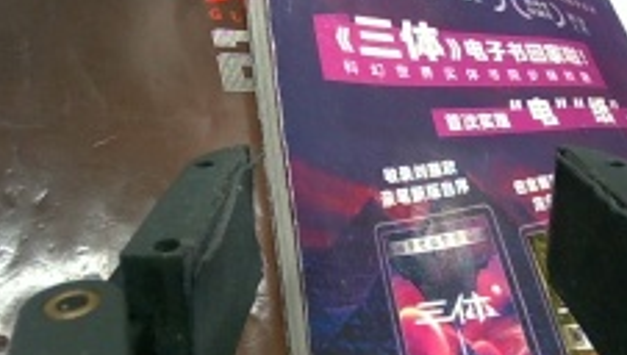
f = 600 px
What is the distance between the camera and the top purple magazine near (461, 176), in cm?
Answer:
About 17.5 cm
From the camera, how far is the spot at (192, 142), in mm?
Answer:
About 154 mm
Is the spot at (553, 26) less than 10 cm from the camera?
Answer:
No
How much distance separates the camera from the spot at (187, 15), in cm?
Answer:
About 17.3 cm
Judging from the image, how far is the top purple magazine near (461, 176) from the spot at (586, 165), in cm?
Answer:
About 8.1 cm
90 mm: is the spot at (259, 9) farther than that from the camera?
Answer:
Yes
